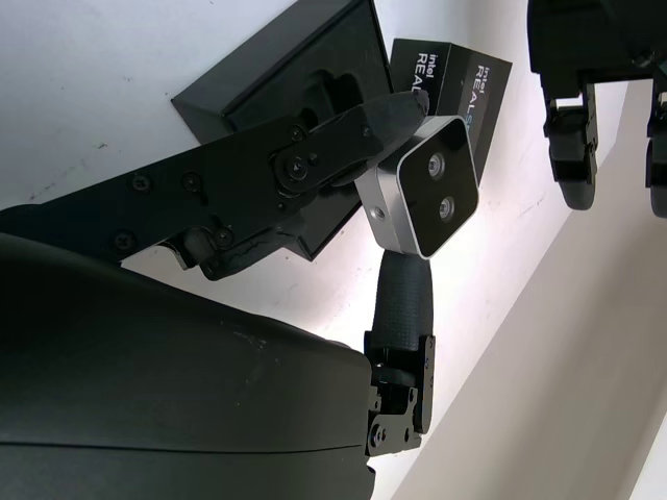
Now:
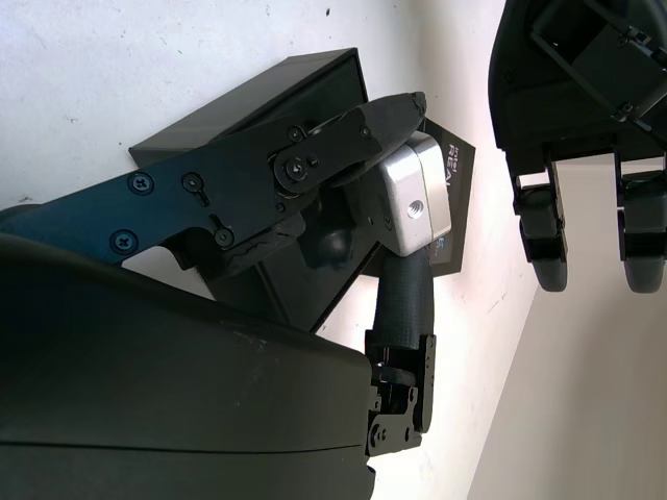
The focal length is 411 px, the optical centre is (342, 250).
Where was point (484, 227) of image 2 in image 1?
[526, 134]
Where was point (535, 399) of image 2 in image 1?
[557, 297]
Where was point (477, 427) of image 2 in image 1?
[491, 317]
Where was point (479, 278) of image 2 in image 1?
[513, 185]
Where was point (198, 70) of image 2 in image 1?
[227, 15]
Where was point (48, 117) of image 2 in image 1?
[107, 80]
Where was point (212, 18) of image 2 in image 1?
out of view
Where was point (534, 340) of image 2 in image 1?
[569, 242]
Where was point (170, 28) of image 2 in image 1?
out of view
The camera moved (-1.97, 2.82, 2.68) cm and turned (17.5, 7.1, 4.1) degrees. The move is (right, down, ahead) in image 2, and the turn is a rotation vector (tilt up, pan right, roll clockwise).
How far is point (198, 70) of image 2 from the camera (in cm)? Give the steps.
Same point in image 1: (227, 15)
Lens distortion: small
Corrected for the turn = (227, 15) rotated by (-17.5, -7.1, -4.1) degrees = (175, 164)
Shift in y = 164 - 70 = 94 px
Pixels from centre = 164 - 250 = -86 px
Depth = (focal length * move down - pixels from centre * move ahead) / shift = (411 * 2.82 - (-86) * 2.68) / 94 = (1159.02 - (-230.48)) / 94 = 1389.5 / 94 = 14.8 cm
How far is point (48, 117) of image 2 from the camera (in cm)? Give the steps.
Same point in image 1: (107, 80)
Lens distortion: small
Corrected for the turn = (107, 80) rotated by (-17.5, -7.1, -4.1) degrees = (47, 225)
Shift in y = 225 - 117 = 108 px
Pixels from centre = 225 - 250 = -25 px
Depth = (focal length * move down - pixels from centre * move ahead) / shift = (411 * 2.82 - (-25) * 2.68) / 108 = (1159.02 - (-67)) / 108 = 1226.02 / 108 = 11.4 cm
